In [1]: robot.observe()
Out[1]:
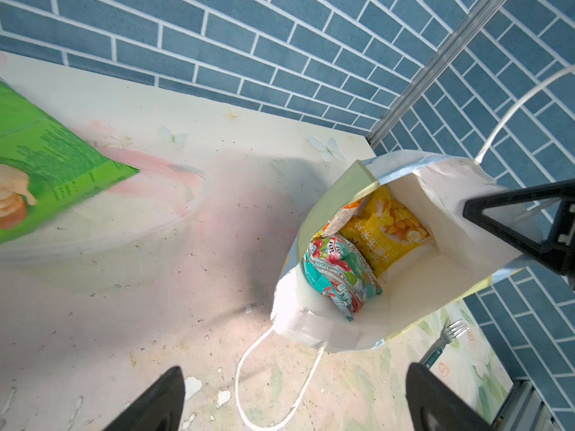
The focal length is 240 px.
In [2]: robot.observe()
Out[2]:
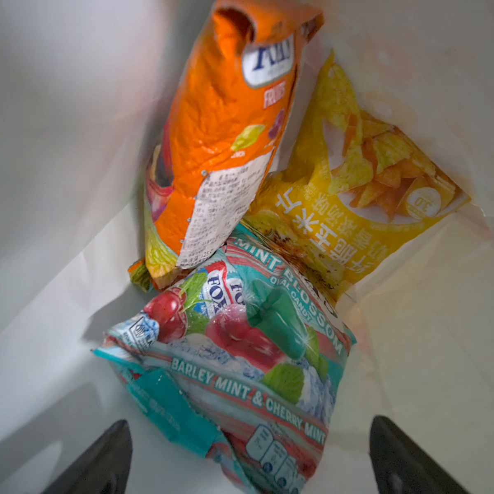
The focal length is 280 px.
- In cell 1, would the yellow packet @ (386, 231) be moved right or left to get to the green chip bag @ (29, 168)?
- left
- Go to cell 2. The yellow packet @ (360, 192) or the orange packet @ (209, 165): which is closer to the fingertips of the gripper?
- the orange packet
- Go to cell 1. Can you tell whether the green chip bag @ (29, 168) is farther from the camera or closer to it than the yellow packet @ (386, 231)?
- closer
